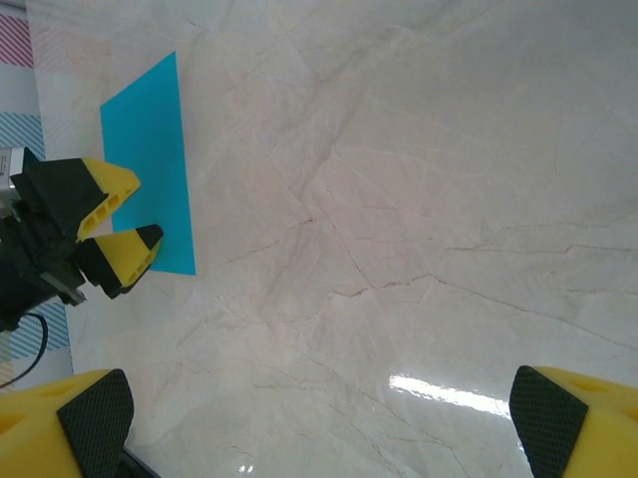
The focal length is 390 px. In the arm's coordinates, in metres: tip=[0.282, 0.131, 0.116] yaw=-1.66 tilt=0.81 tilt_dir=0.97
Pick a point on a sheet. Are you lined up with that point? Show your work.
Sheet: at (149, 170)
Spot straight below the gripper: (487, 299)
Offset right in the picture ≈ -0.334 m
Offset up in the picture ≈ 0.078 m
Picture right, in the arm's axes = (cos(yaw), sin(yaw)) = (cos(-1.66), sin(-1.66)) = (-0.089, -0.996)
Picture up, in the arm's axes = (-sin(yaw), cos(yaw)) = (0.996, -0.089)
Move = offset right × picture right + offset up × picture up = -0.334 × (-0.089, -0.996) + 0.078 × (0.996, -0.089) = (0.107, 0.326) m
Target = tip + move = (0.282, 0.131) + (0.107, 0.326) = (0.389, 0.457) m
Length of the move = √(0.107² + 0.326²) = 0.343 m
Lined up (within 0.02 m)? 0.343 ≥ 0.02, so no
